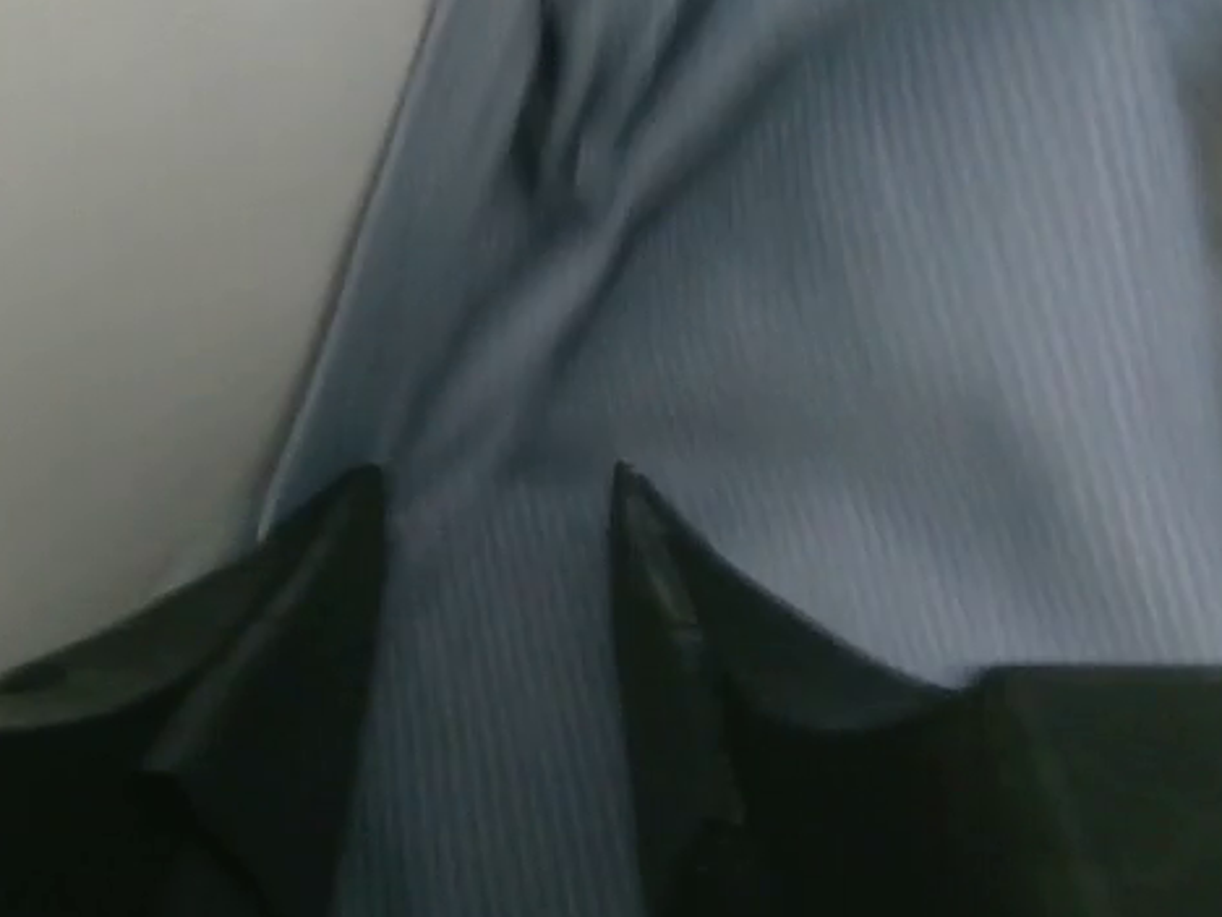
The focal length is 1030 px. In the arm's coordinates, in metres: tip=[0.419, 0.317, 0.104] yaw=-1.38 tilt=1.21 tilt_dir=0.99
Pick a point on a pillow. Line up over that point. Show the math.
Pillow: pixel (14, 139)
Going straight down, the gripper lands at: (493, 495)
Error right in the image ≈ 0.000 m
Error up in the image ≈ 0.050 m
Image right, in the arm's axes = (cos(yaw), sin(yaw)) = (cos(-1.38), sin(-1.38)) = (0.190, -0.982)
Image up, in the arm's axes = (-sin(yaw), cos(yaw)) = (0.982, 0.190)
Move = error right · image right + error up · image up = 0.000 · (0.190, -0.982) + 0.050 · (0.982, 0.190) = (0.049, 0.010) m
Goal = tip + move = (0.419, 0.317) + (0.049, 0.010) = (0.468, 0.327) m
Length of the move = √(0.049² + 0.010²) = 0.050 m
Already lined up (within 0.02 m)? 0.050 ≥ 0.02, so no
